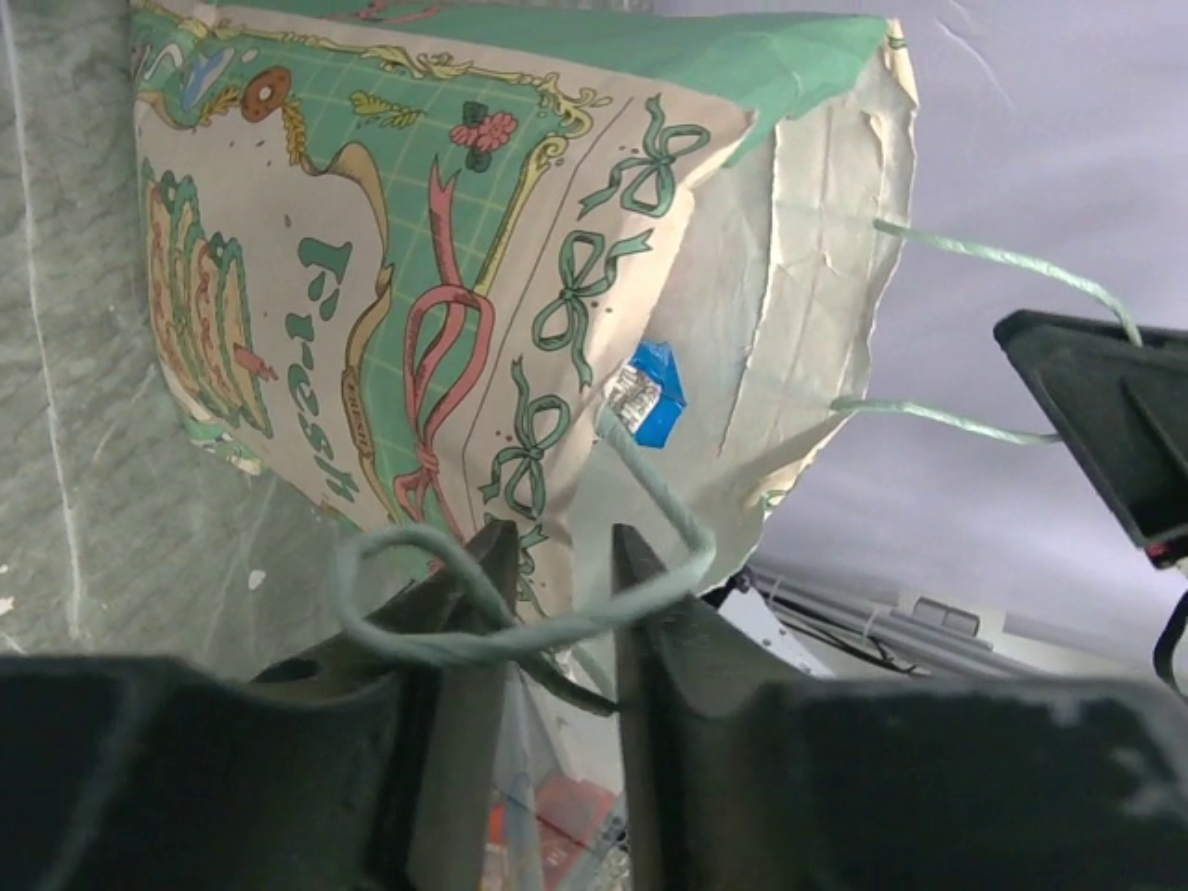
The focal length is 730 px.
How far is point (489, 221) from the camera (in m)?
0.16
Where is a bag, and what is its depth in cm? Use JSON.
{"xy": [418, 214], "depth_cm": 17.1}
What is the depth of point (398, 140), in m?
0.18
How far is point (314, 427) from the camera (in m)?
0.21
